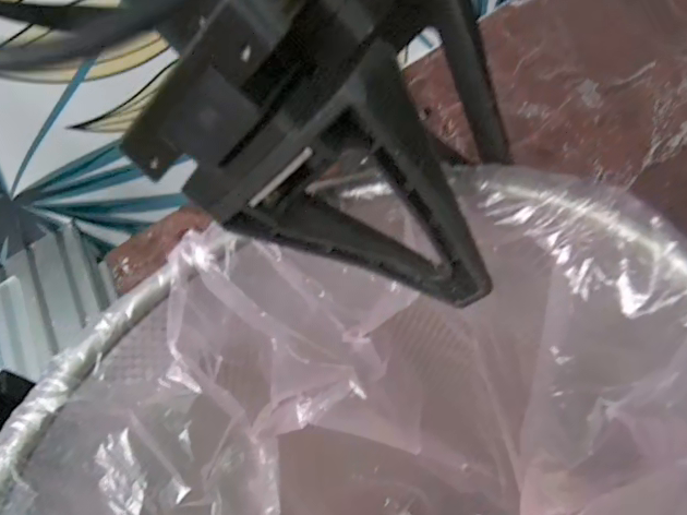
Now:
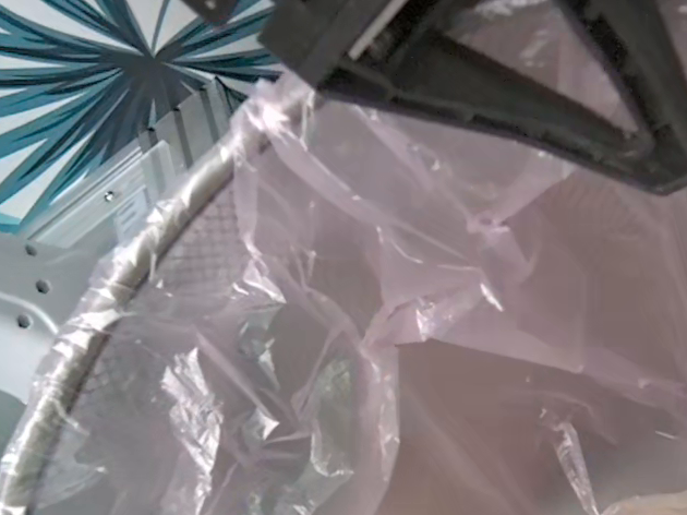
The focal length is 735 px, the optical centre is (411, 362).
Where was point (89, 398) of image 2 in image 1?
[35, 468]
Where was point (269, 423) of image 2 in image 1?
[182, 490]
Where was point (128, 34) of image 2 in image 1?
out of view
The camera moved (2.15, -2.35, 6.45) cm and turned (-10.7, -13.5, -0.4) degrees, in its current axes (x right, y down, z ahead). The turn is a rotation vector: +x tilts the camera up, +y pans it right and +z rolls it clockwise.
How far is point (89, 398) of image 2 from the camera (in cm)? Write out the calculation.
Match in image 1: (35, 468)
Lens distortion: small
Corrected for the turn = (35, 468) rotated by (10.7, 13.5, 0.4) degrees = (236, 325)
Disparity in x = 236 − 89 = 147 px
Pixels from centre = 236 − 411 = -175 px
Depth = (focal length × move right − pixels from centre × move ahead) ÷ disparity = (735 × 2.15 − (-175) × 6.45) ÷ 147 = (1580.25 − (-1128.75)) ÷ 147 = 2709 ÷ 147 = 18.4 cm
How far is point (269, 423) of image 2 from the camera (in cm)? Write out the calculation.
Match in image 1: (182, 490)
Lens distortion: small, but non-square pixels can throw off triangulation
Estimated depth ≈ 20.3 cm
